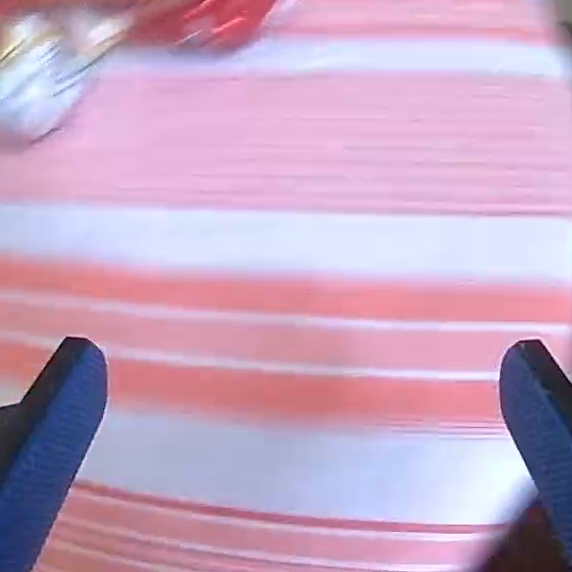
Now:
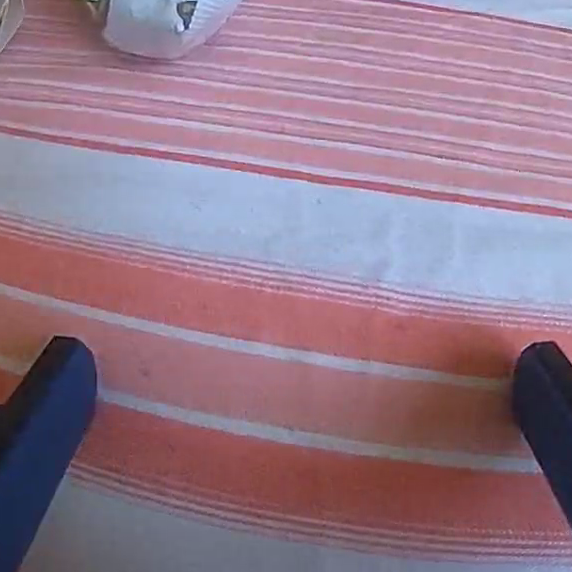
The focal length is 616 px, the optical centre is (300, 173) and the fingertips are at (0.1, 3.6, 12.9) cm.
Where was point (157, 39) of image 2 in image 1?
[21, 129]
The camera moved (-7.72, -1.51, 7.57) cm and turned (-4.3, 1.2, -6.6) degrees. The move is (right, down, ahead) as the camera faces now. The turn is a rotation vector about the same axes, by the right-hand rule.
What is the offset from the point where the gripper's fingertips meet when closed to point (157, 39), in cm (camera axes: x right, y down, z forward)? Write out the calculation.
Match in image 1: (21, 129)
Lens distortion: too large to triangulate
Depth by eye ≈ 14.4 cm
Right of the camera ≈ -3.5 cm
Down from the camera ≈ -3.2 cm
Offset = (right, down, depth) - fingertips = (-3.5, -3.2, 14.4) - (0.1, 3.6, 12.9) = (-3.6, -6.8, 1.5) cm
If I closed now, would that point be between the fingertips? no
